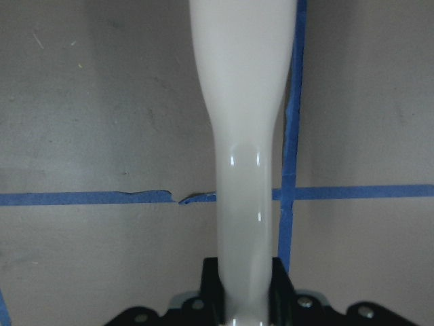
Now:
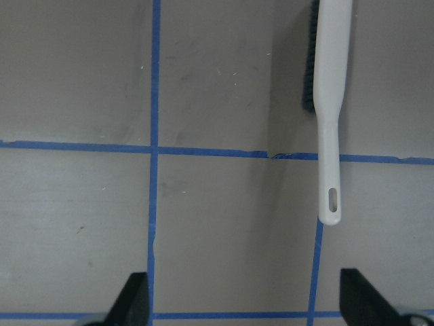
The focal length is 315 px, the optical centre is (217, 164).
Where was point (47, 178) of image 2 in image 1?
out of view
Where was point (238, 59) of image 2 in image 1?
[72, 10]
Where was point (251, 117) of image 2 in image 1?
[126, 130]
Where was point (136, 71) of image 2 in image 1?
out of view
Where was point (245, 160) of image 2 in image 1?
[132, 208]
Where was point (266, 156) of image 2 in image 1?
[170, 199]
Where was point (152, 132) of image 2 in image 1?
out of view
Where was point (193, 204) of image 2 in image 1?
[58, 277]
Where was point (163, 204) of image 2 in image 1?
[9, 280]
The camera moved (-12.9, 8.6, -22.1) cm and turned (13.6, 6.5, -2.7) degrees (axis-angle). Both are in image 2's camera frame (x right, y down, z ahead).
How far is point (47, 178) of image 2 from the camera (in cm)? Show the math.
Match in image 1: out of view, so can't triangulate
Depth by eye ≈ 40.9 cm
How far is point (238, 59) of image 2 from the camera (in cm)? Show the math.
Match in image 1: (72, 10)
Lens distortion: small
With the camera's turn undone = (72, 10) rotated by (-13.6, -6.5, 2.7) degrees = (47, 82)
Shift in x = 47 - 238 = -191 px
Pixels from centre = 47 - 217 = -170 px
Depth = (focal length · move right - pixels from centre · move ahead) / shift = (315 · (-12.9) - (-170) · (-22.1)) / (-191) = (-4063.5 - 3757) / (-191) = -7820.5 / (-191) = 40.9 cm
